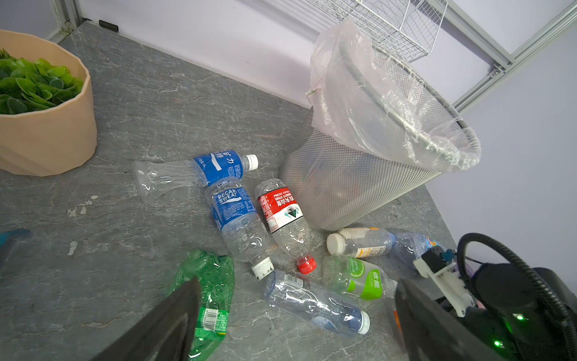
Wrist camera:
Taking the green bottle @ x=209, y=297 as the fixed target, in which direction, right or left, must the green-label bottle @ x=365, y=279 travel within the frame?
left
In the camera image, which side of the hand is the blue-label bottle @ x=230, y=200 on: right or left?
left
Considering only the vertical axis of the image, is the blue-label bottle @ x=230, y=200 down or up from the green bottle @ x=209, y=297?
up
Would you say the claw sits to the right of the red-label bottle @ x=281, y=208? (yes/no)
yes
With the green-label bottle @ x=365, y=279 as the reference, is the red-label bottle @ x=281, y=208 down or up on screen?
up
